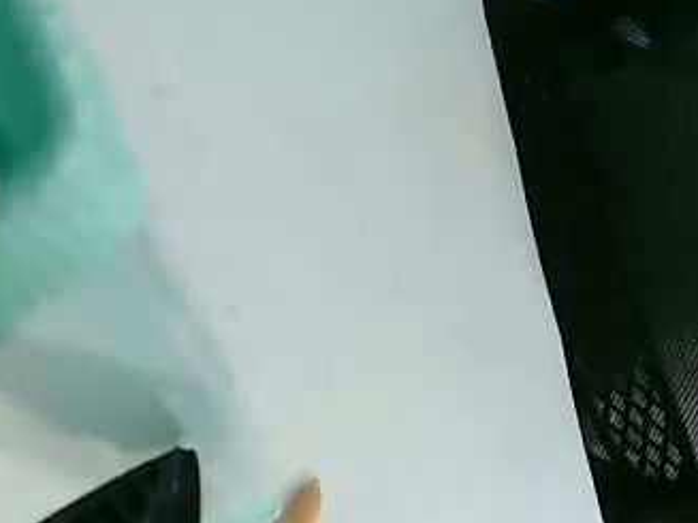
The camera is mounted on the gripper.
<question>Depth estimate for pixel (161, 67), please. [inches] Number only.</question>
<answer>15.3</answer>
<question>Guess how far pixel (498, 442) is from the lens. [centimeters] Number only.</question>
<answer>52.1</answer>
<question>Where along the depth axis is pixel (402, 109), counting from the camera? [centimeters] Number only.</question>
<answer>50.6</answer>
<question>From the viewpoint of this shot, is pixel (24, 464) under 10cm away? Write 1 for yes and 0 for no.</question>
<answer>0</answer>
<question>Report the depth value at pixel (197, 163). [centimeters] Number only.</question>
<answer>39.6</answer>
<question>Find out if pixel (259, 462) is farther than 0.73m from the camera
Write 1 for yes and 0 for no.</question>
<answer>0</answer>
